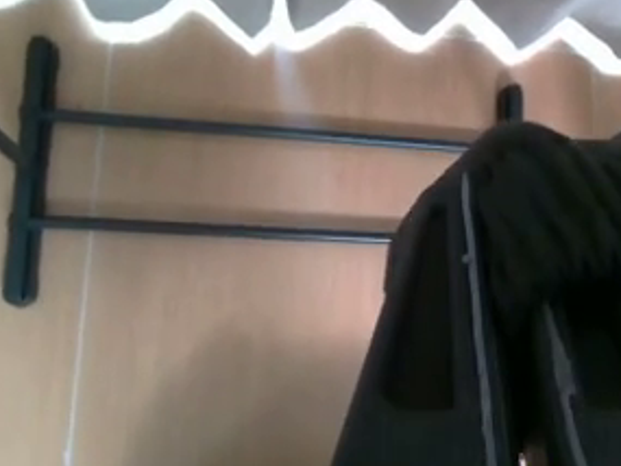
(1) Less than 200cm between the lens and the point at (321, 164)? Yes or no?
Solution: yes
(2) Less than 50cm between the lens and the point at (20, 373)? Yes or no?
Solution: no
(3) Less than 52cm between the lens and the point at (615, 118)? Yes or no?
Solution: no
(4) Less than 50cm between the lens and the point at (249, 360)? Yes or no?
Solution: no
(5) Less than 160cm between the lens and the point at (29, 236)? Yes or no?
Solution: yes
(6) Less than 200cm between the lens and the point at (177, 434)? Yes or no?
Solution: yes
